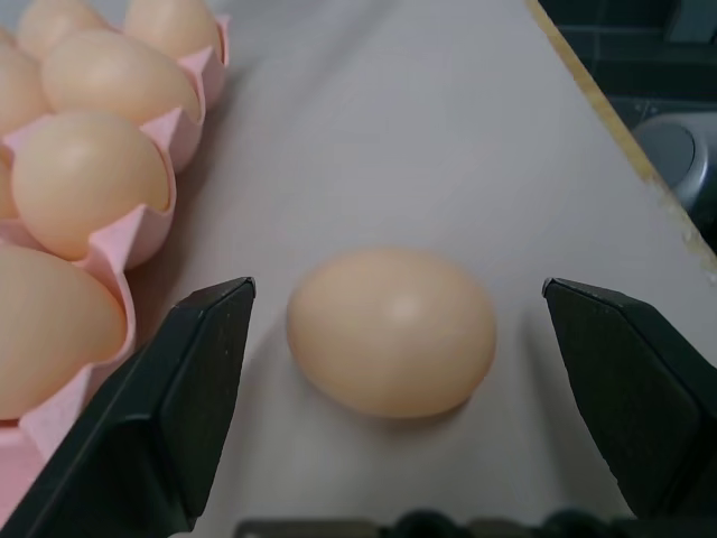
<question>how wide would u say the egg is
No need to be exact.</question>
<answer>about 43 mm</answer>
